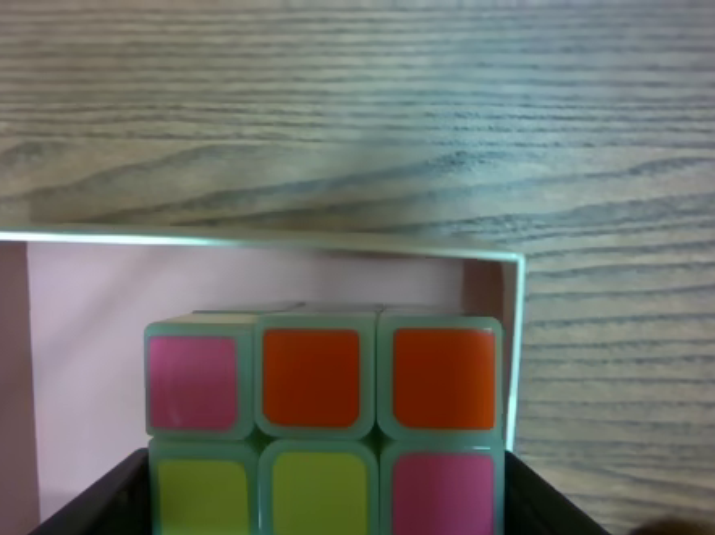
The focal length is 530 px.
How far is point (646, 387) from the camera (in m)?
0.20
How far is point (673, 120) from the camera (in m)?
0.19
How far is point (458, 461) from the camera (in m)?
0.08
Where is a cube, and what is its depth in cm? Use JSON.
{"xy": [319, 474], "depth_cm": 8.1}
